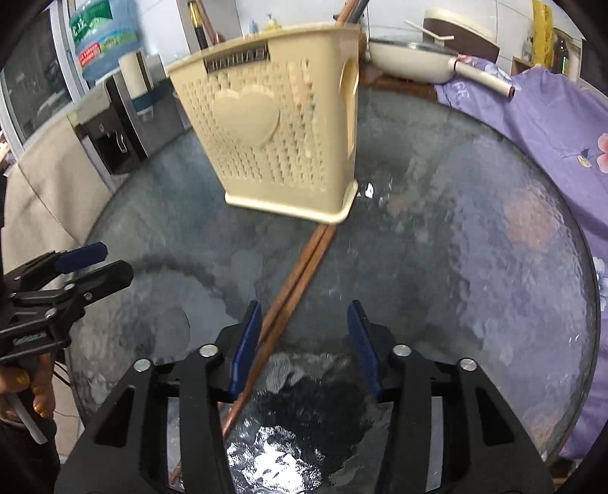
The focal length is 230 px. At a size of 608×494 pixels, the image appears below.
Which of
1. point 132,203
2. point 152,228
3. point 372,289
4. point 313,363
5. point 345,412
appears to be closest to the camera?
point 345,412

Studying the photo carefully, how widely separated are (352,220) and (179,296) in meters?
0.167

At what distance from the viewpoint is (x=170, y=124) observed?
758mm

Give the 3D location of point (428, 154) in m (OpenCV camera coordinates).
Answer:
(0.164, -0.119, 0.261)

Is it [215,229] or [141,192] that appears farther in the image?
[141,192]

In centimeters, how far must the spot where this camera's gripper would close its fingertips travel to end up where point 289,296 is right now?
3.9

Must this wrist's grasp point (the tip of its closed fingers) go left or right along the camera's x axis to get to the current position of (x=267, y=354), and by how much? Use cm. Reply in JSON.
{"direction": "left", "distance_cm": 2.5}

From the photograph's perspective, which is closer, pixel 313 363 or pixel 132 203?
pixel 313 363

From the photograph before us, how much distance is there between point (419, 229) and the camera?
0.190 metres

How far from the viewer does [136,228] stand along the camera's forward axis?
9.87 inches

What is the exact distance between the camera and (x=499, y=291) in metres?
0.140

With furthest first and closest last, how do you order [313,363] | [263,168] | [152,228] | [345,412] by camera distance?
[152,228]
[263,168]
[313,363]
[345,412]

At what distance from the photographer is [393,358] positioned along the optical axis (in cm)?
7.3

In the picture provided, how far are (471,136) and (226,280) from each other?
42.4cm

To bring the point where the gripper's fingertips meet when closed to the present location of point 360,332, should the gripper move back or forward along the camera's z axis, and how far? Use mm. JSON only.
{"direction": "back", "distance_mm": 35}

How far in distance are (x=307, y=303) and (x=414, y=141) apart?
0.892 feet

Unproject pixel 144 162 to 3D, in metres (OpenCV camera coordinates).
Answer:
(-0.332, -0.174, 0.385)

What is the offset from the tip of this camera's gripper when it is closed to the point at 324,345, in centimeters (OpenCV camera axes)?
(1.3, 2.9, 1.4)

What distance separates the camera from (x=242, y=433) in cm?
11.0

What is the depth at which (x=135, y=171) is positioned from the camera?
367 mm

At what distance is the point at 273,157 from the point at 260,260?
84 mm

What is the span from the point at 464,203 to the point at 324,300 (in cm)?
18.0

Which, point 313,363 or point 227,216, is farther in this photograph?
point 227,216

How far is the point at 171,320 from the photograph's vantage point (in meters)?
0.166

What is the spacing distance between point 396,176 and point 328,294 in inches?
6.19

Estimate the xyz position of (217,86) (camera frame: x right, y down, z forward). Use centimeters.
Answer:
(-6.1, -11.1, 12.8)

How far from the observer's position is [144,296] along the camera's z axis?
0.184m
